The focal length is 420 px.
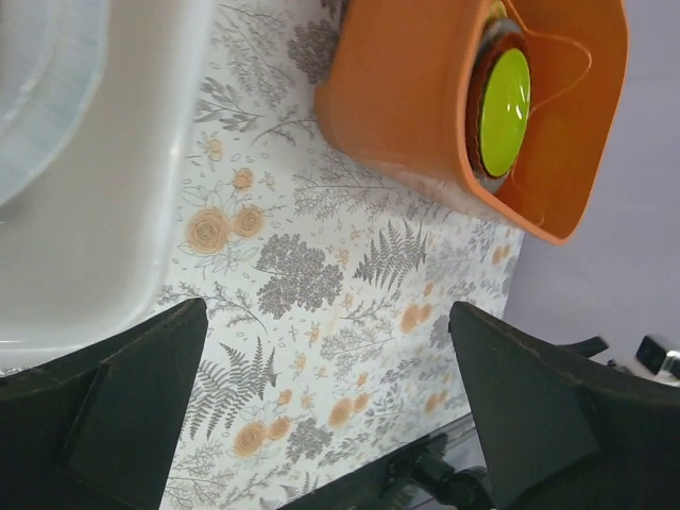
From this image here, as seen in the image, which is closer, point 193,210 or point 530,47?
point 193,210

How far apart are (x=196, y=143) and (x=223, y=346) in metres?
0.186

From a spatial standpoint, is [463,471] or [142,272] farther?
[463,471]

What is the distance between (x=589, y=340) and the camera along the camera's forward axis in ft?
1.895

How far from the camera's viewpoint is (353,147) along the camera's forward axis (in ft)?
1.267

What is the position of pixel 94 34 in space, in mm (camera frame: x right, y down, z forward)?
(-90, -85, 156)

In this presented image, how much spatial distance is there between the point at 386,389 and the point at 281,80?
0.455m

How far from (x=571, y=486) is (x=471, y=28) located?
0.274 metres

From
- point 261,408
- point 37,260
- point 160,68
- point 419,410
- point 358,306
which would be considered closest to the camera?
point 160,68

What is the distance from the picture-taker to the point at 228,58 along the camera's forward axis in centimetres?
33.0

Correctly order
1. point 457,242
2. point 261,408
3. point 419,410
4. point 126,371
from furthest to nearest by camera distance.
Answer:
point 419,410, point 457,242, point 261,408, point 126,371

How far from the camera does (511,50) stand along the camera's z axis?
48.4 cm

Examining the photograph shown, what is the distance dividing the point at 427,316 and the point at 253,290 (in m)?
0.348

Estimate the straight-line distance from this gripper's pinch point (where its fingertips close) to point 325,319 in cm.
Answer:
34.3

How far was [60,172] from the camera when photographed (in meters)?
0.219

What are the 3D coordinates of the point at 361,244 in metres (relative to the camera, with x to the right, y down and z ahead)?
(0.036, -0.017, 0.501)

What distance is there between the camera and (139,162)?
18.7cm

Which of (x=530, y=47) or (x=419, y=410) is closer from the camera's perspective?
(x=530, y=47)

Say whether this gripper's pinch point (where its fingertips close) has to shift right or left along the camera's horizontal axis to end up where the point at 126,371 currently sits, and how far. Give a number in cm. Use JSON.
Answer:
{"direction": "left", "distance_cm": 4.5}

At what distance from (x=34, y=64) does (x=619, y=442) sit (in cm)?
19.7

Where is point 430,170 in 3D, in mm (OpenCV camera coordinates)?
(79, -70, 331)

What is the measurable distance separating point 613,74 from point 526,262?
0.438 metres

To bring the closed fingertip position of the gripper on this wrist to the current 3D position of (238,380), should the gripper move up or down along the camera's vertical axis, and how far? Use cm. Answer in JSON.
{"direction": "down", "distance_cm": 10.4}

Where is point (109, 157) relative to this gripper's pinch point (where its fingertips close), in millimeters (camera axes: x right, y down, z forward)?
(-104, -66, 47)

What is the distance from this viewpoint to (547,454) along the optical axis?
83 millimetres

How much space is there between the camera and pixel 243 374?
0.420 m

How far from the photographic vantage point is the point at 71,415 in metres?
0.074
